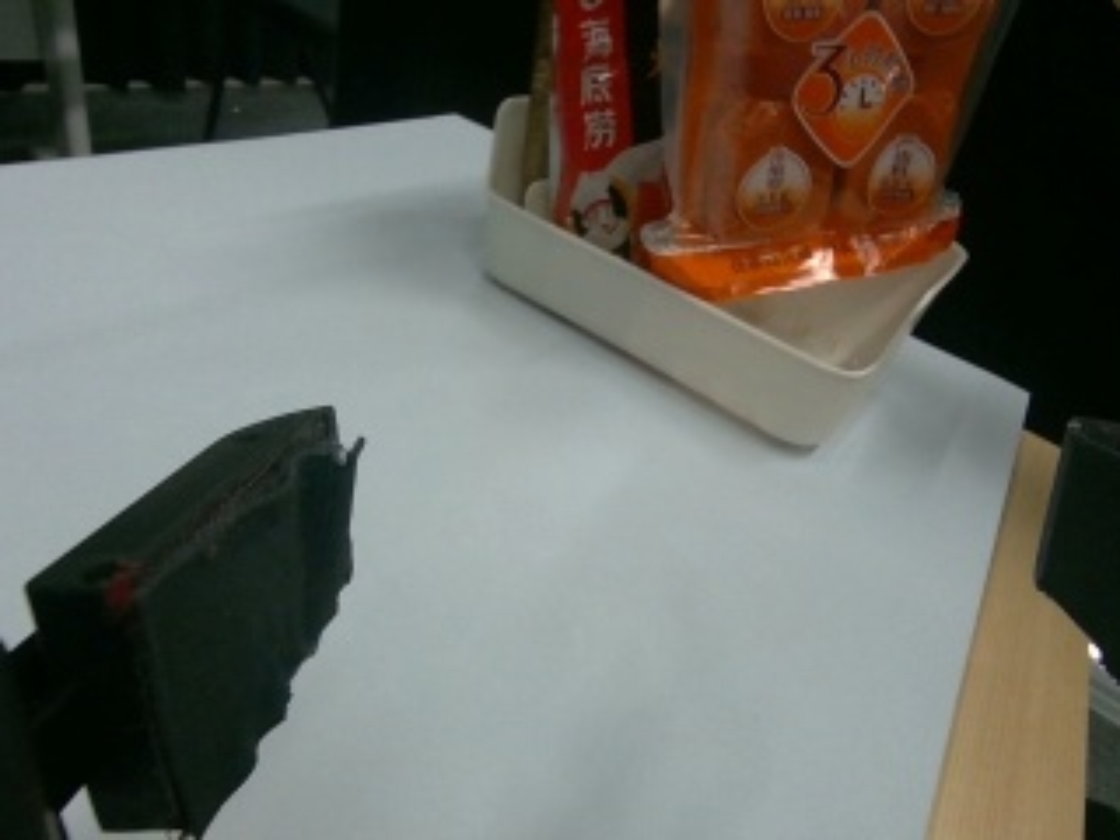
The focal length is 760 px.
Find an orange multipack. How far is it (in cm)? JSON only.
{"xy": [817, 85], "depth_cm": 31.9}
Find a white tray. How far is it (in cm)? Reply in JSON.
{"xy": [785, 355], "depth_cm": 34.2}
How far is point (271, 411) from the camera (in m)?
0.293
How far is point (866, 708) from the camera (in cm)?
25.8
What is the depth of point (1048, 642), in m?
0.334
